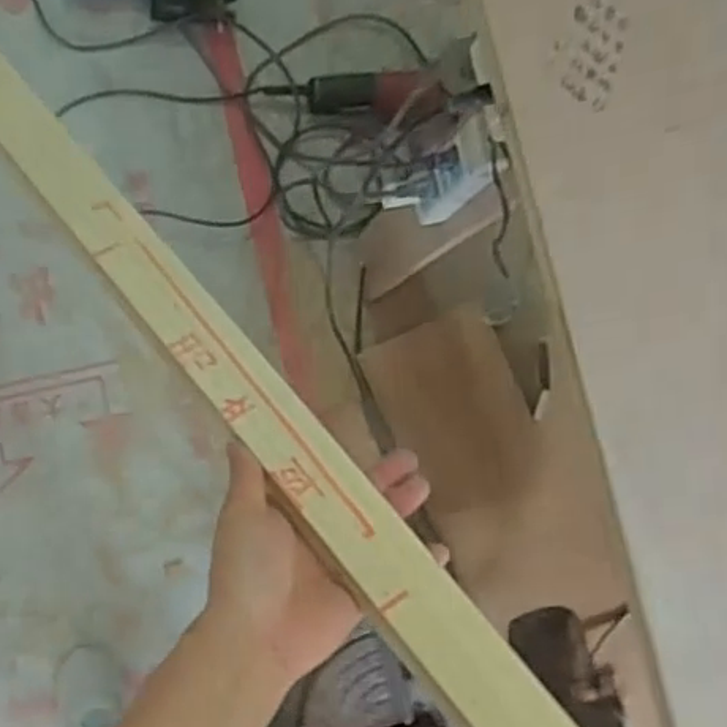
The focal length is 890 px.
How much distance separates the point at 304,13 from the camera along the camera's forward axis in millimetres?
1461

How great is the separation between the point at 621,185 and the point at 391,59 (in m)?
0.890

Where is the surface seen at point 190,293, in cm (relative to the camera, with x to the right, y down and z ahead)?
(-11.4, -4.4, 57.8)

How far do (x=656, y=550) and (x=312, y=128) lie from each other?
965 mm

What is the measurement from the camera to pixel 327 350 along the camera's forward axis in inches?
52.69

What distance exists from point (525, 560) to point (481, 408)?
228mm

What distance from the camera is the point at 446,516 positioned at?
139.7cm

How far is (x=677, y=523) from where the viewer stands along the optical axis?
64.7 cm

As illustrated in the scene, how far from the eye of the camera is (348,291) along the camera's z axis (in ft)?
4.511

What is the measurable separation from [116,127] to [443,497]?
74.6 cm

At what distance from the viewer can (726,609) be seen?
633 millimetres

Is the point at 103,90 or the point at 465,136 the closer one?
the point at 465,136

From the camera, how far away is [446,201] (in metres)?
1.036

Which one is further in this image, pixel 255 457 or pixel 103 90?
pixel 103 90

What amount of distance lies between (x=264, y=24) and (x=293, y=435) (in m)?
1.039

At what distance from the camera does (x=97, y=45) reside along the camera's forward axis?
136.0 centimetres

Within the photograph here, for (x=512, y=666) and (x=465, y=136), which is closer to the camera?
(x=512, y=666)

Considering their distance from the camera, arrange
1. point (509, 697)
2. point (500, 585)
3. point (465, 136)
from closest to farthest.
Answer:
1. point (509, 697)
2. point (465, 136)
3. point (500, 585)

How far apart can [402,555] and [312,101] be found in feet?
3.416

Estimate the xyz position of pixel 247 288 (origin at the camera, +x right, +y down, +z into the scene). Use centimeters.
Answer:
(-18.2, -11.0, 136.6)

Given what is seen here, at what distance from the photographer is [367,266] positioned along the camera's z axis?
135.7 centimetres

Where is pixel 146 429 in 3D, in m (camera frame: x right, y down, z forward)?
(-0.325, 0.098, 1.293)

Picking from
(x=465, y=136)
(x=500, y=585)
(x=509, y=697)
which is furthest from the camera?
(x=500, y=585)
